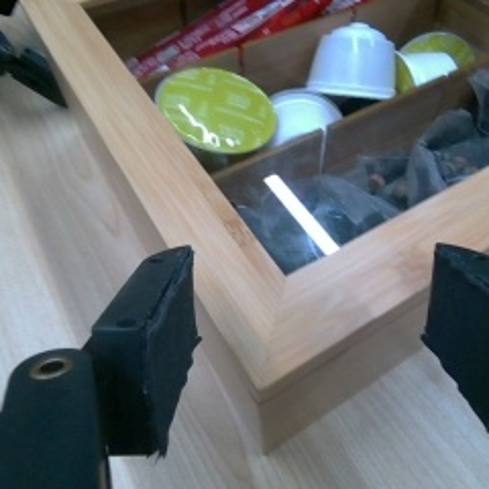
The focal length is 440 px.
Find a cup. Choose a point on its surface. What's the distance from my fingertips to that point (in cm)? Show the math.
Where the fingertips would meet: pixel (309, 270), depth ≈ 11.2 cm
Cup: pixel (355, 56), depth ≈ 21.3 cm
Forward = object depth - fingertip depth = 21.3 - 11.2 = 10.1 cm
Right of the fingertips ≈ 3.0 cm
Down from the fingertips ≈ -9.7 cm
Total distance = √(forward² + right² + down²) = √(10.1² + 3.0² + (-9.7)²) = 14.3 cm
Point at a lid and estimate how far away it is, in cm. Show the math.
Location: (216, 106)
Opposite edges: (155, 95), (274, 125)
Apparent size = √((274 - 155)² + (125 - 95)²) = 123 px
Actual size ≈ 5.2 cm
Depth = focal length · actual size / apparent size = 440 · 5.2 / 123 = 18.6 cm
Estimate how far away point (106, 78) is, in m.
0.184
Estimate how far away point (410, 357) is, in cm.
20.1
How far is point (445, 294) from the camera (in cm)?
9.1
